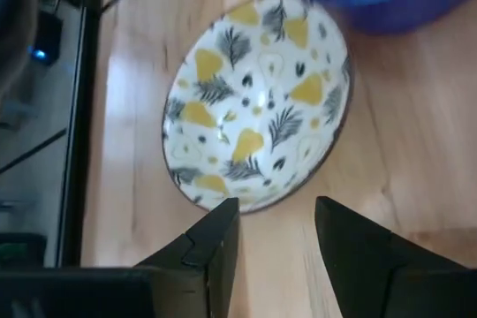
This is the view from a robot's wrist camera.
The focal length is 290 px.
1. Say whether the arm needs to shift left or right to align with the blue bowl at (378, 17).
Right
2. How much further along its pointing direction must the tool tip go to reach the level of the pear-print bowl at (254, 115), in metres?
0.103 m
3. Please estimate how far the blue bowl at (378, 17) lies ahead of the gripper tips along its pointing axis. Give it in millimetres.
67 mm
